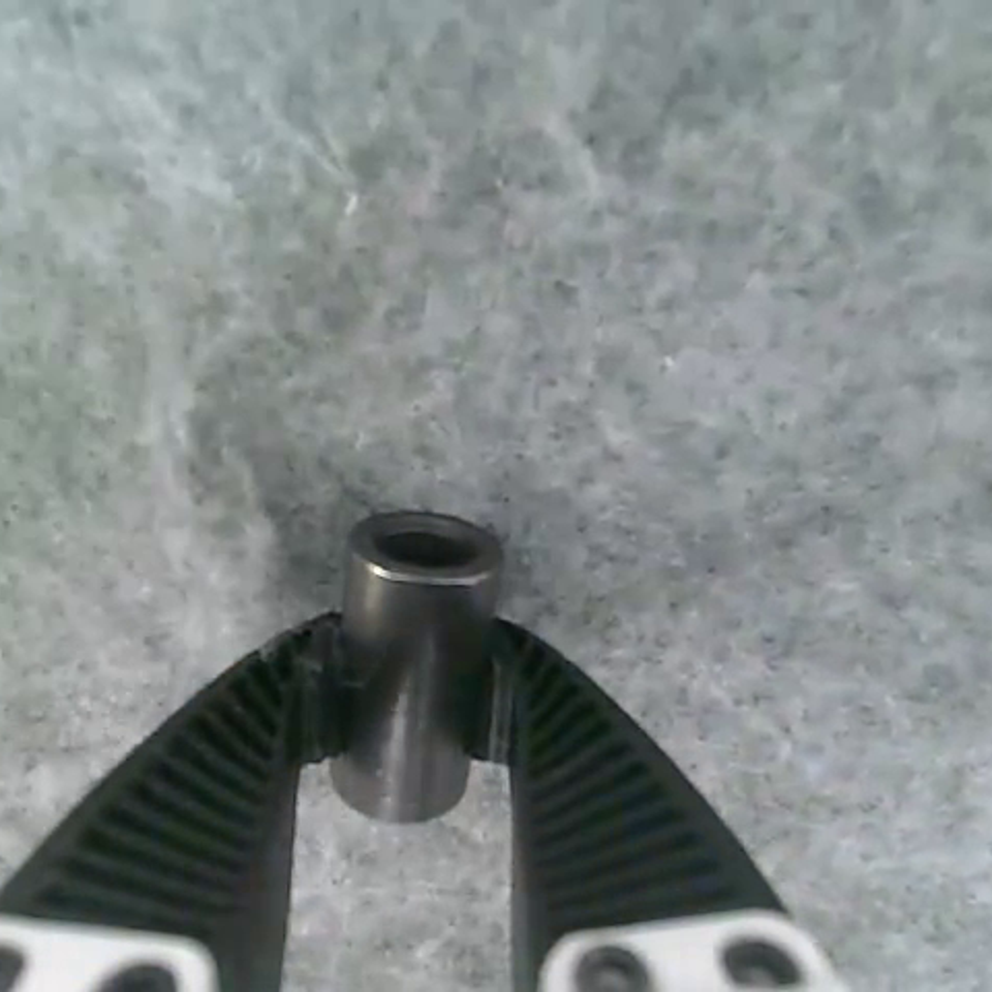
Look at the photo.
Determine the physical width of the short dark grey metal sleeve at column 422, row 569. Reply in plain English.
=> The estimated width of the short dark grey metal sleeve at column 422, row 569 is 0.017 m.
